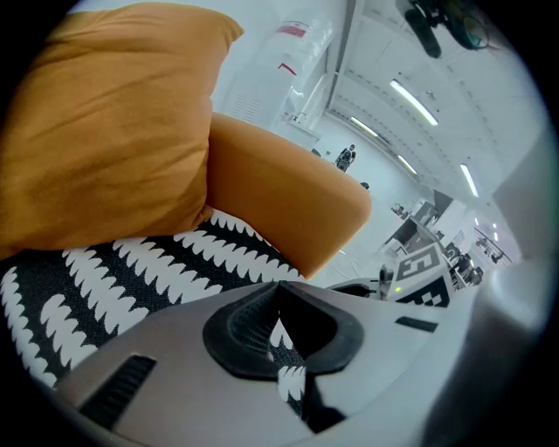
What's the range from the camera to point (377, 202)? Measure in cm. Number only. 294.9
Which sits further from the lens, point (307, 139) or point (286, 179)? point (307, 139)
From this vantage point, how far off is point (381, 191)? Measure in cm. Number only. 443.8
Report the point-to-point distance between point (238, 125) and point (377, 202). Measure in cm. Number only. 386.1
Which of point (257, 186) and point (255, 107) is at the front, depth-wise? point (257, 186)
